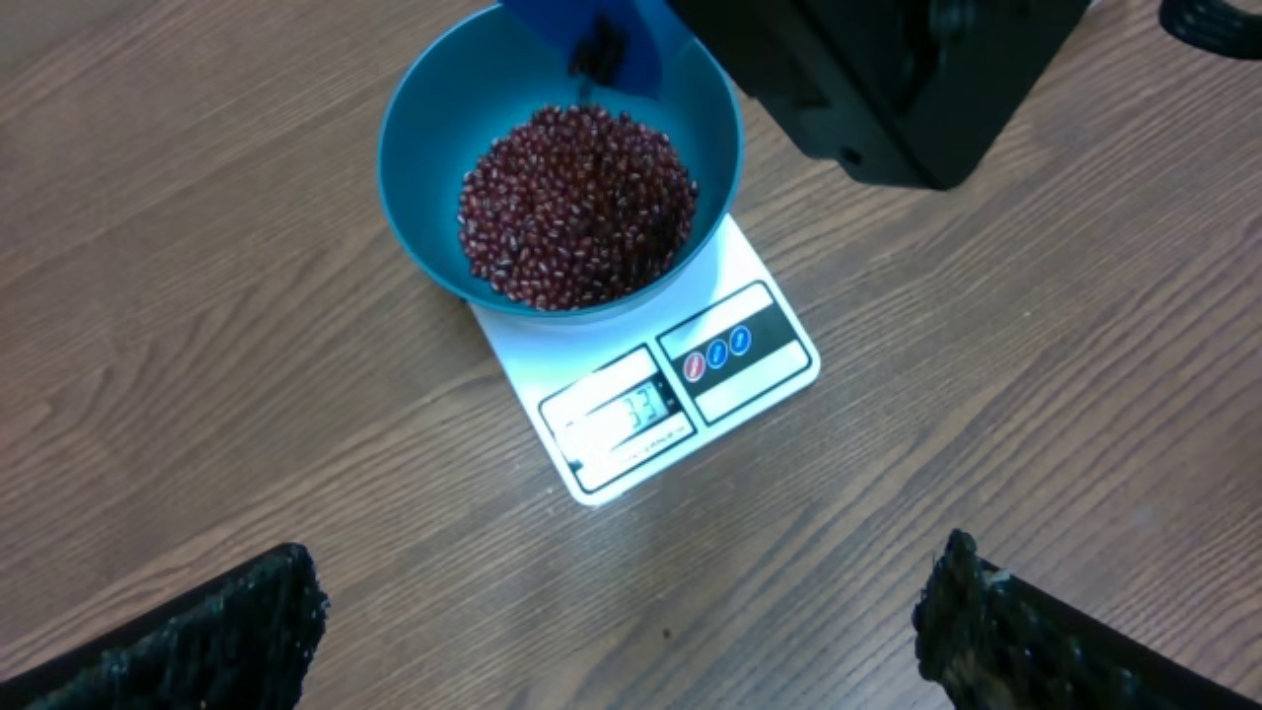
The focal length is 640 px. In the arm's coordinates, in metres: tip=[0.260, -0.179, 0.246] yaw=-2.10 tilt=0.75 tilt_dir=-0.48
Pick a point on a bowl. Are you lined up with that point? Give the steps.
Bowl: pixel (488, 71)
Going straight down, the gripper lands at: (651, 559)
Gap right in the image ~ -0.083 m
Gap up in the image ~ 0.240 m
Image right, in the arm's axes = (cos(yaw), sin(yaw)) = (cos(-2.10), sin(-2.10)) = (-0.505, -0.863)
Image up, in the arm's axes = (-sin(yaw), cos(yaw)) = (0.863, -0.505)
Move = gap right * image right + gap up * image up = -0.083 * (-0.505, -0.863) + 0.240 * (0.863, -0.505) = (0.249, -0.050) m
Target = tip + move = (0.260, -0.179) + (0.249, -0.050) = (0.509, -0.229) m
Length of the move = sqrt(0.249**2 + (-0.050)**2) = 0.254 m
Lined up (within 0.02 m)? 0.254 >= 0.02, so no
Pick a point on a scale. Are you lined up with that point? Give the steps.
Scale: pixel (641, 381)
Going straight down, the gripper lands at: (651, 559)
Gap right in the image ~ -0.005 m
Gap up in the image ~ 0.091 m
Image right, in the arm's axes = (cos(yaw), sin(yaw)) = (cos(-2.10), sin(-2.10)) = (-0.505, -0.863)
Image up, in the arm's axes = (-sin(yaw), cos(yaw)) = (0.863, -0.505)
Move = gap right * image right + gap up * image up = -0.005 * (-0.505, -0.863) + 0.091 * (0.863, -0.505) = (0.081, -0.042) m
Target = tip + move = (0.260, -0.179) + (0.081, -0.042) = (0.341, -0.221) m
Length of the move = sqrt(0.081**2 + (-0.042)**2) = 0.091 m
Lined up (within 0.02 m)? 0.091 >= 0.02, so no
